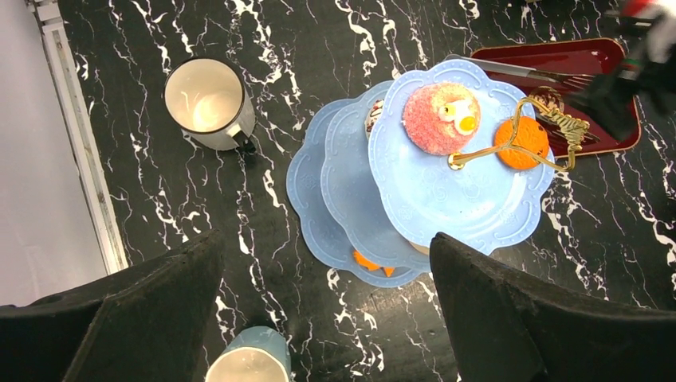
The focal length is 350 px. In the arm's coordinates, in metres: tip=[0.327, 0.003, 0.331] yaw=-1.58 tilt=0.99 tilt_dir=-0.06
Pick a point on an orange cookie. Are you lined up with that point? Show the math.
Orange cookie: pixel (531, 138)
Going straight down, the gripper lands at: (310, 234)
Offset right in the picture ≈ 0.169 m
Offset up in the picture ≈ 0.076 m
Picture right, in the arm's axes = (cos(yaw), sin(yaw)) = (cos(-1.58), sin(-1.58)) = (-0.009, -1.000)
Picture up, in the arm's axes = (-sin(yaw), cos(yaw)) = (1.000, -0.009)
Move = offset right × picture right + offset up × picture up = 0.169 × (-0.009, -1.000) + 0.076 × (1.000, -0.009) = (0.074, -0.170) m
Goal = tip + move = (0.327, 0.003) + (0.074, -0.170) = (0.401, -0.167) m
Distance to move = √(0.074² + (-0.170)²) = 0.185 m
Lined up (within 0.02 m)? 0.185 ≥ 0.02, so no
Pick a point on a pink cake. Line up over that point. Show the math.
Pink cake: pixel (442, 111)
Going straight down, the gripper lands at: (310, 234)
Offset right in the picture ≈ 0.086 m
Offset up in the picture ≈ 0.085 m
Picture right, in the arm's axes = (cos(yaw), sin(yaw)) = (cos(-1.58), sin(-1.58)) = (-0.009, -1.000)
Picture up, in the arm's axes = (-sin(yaw), cos(yaw)) = (1.000, -0.009)
Move = offset right × picture right + offset up × picture up = 0.086 × (-0.009, -1.000) + 0.085 × (1.000, -0.009) = (0.084, -0.087) m
Goal = tip + move = (0.327, 0.003) + (0.084, -0.087) = (0.411, -0.084) m
Distance to move = √(0.084² + (-0.087)²) = 0.121 m
Already lined up (within 0.02 m)? 0.121 ≥ 0.02, so no
